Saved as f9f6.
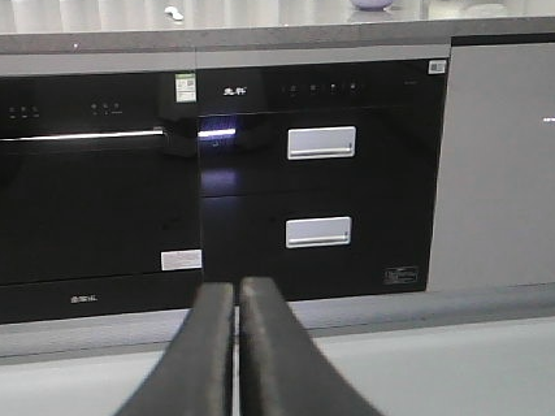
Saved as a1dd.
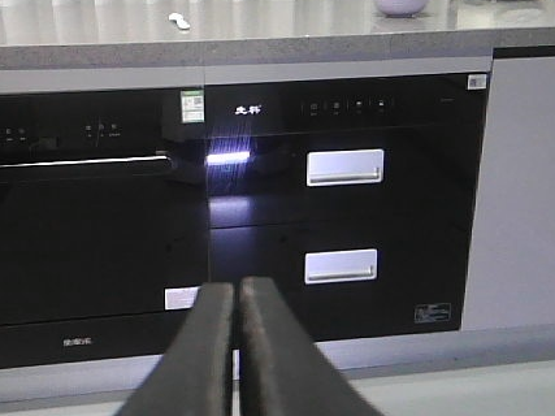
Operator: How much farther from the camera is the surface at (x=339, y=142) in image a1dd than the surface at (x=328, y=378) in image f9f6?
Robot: 1.24 meters
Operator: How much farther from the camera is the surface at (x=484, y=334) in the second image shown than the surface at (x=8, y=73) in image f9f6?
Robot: 0.30 meters
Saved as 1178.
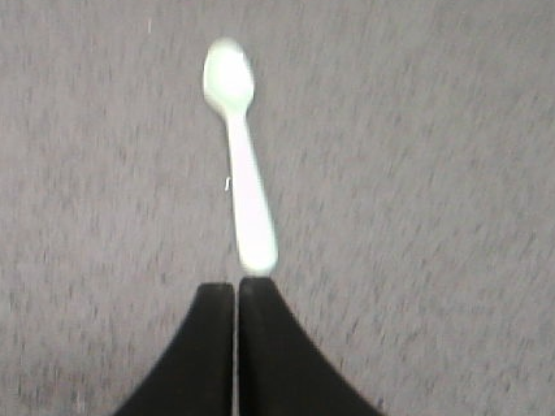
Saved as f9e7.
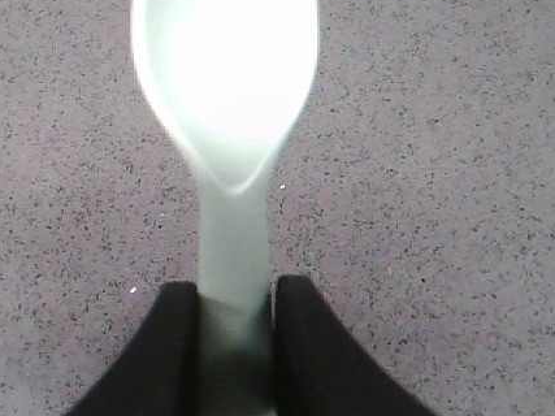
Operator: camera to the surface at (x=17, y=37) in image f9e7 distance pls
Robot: Approx. 0.41 meters
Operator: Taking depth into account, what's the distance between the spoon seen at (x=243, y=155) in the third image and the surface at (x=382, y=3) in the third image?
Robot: Approx. 0.18 meters
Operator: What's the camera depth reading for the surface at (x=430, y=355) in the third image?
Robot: Approx. 0.36 meters
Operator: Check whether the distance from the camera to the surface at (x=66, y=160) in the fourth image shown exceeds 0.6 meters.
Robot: No
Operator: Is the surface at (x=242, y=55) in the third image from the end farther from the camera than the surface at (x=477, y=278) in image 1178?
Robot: Yes
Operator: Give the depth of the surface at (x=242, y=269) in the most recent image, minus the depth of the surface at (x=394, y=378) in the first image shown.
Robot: -1.48 meters
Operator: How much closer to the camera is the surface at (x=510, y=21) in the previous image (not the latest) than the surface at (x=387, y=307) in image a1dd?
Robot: 1.04 meters
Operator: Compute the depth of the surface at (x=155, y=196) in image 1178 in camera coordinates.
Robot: Approx. 0.37 meters
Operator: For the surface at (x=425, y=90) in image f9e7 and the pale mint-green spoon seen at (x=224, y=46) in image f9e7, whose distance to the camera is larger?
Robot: The surface at (x=425, y=90) in image f9e7
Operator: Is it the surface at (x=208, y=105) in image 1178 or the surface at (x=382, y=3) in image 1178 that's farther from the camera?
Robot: The surface at (x=382, y=3) in image 1178
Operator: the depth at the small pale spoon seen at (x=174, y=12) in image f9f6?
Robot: Approx. 1.51 meters
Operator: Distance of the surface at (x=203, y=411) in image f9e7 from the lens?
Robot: Approx. 0.11 meters
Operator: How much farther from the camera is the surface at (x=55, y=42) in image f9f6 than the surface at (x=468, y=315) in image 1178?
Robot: 0.93 meters
